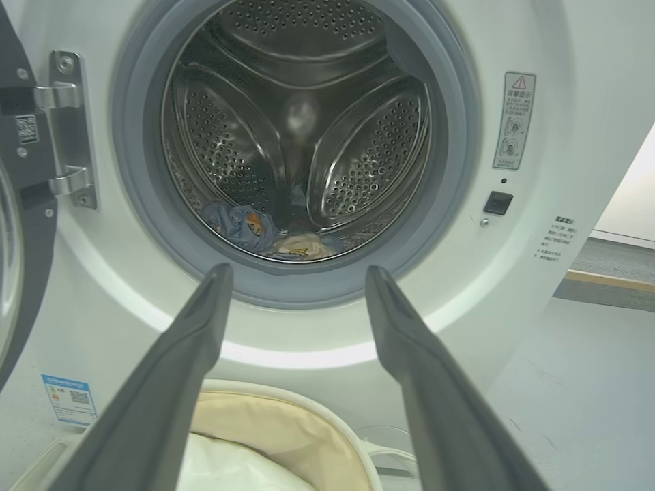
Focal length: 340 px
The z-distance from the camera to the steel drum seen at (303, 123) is 62.3cm.
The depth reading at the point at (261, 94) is 59.3cm.
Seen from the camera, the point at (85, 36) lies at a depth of 24.0cm.
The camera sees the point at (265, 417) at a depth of 43.0cm.
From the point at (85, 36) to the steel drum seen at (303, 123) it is 41.3cm.
